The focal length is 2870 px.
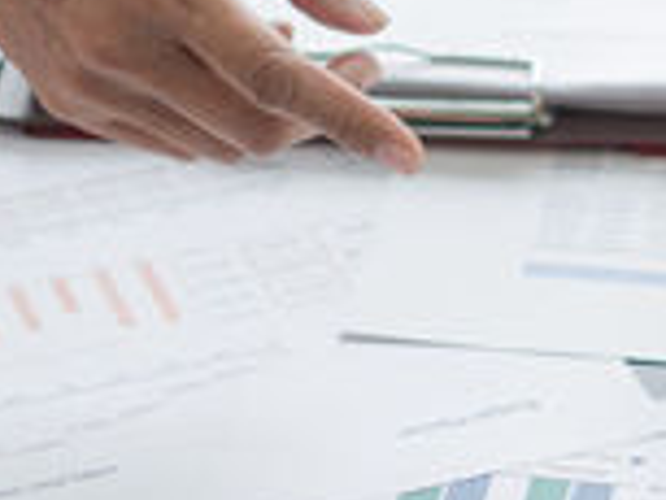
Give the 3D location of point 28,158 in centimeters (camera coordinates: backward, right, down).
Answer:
(-120, -12, -4)

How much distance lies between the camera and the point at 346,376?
107cm

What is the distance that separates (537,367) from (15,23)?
0.23 metres

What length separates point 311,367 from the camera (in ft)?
3.53

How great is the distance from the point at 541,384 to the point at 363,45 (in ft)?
0.71

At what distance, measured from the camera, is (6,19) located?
3.63 ft

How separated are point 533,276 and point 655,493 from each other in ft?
0.45

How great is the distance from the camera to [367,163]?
1.18m

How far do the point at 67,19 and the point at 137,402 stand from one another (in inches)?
5.6

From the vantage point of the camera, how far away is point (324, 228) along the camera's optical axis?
115cm

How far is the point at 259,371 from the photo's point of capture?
1075 mm

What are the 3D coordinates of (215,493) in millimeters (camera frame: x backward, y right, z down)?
(-1024, -39, 84)

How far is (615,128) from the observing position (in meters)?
1.18

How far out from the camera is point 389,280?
1115 mm

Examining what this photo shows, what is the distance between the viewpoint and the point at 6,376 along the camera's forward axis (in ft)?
3.56

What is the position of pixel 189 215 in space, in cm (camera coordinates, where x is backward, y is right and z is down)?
(-116, -5, -1)
